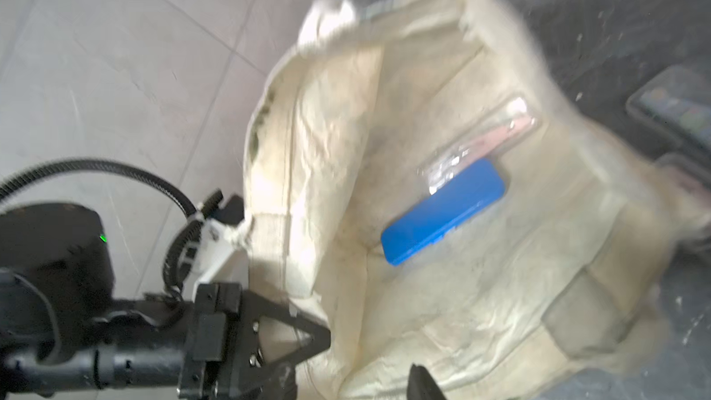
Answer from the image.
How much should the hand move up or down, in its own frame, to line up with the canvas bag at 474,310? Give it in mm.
Shift 103 millimetres down.
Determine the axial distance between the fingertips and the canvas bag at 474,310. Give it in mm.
Roughly 134 millimetres.
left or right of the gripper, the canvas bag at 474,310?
Right, judging by the image.
